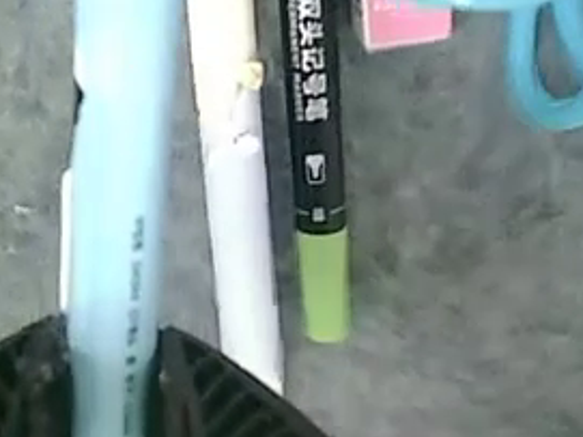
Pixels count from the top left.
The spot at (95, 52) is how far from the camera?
10.8 cm
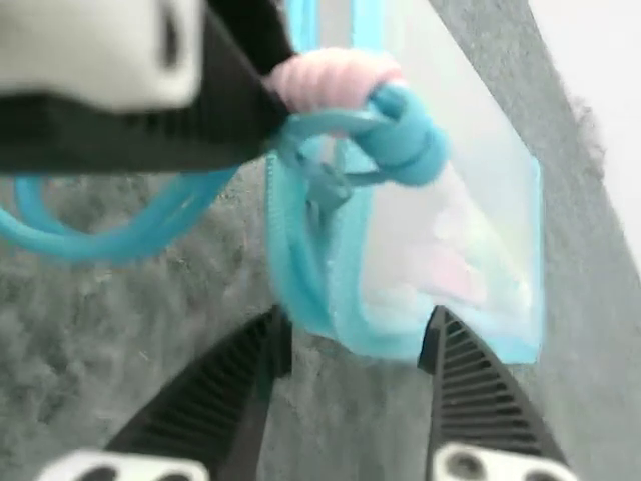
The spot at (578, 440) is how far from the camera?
27.8 cm
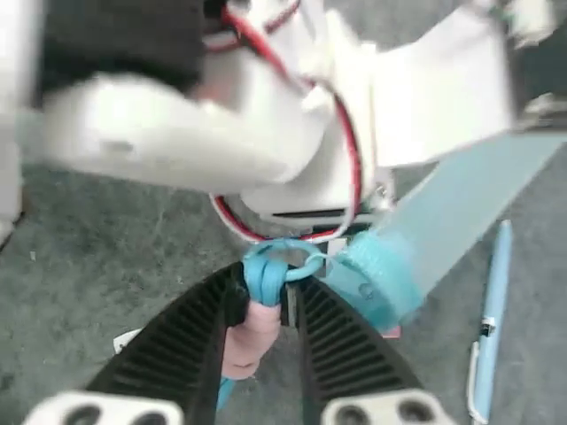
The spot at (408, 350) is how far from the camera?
25.7 cm
